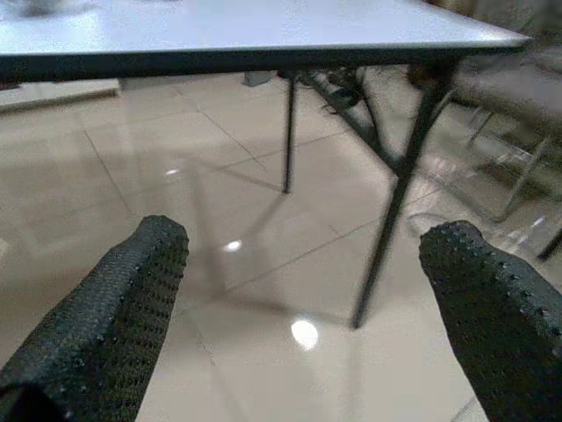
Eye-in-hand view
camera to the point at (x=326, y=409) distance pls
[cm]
About 76.5 centimeters.
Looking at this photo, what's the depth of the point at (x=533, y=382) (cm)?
About 6.2 centimeters.
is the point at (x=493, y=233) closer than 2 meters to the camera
Yes.
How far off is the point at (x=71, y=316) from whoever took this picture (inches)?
About 2.4 inches.
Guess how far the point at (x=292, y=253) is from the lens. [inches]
About 41.9 inches.
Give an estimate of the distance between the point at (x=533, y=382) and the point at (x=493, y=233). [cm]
About 132.3 centimeters.
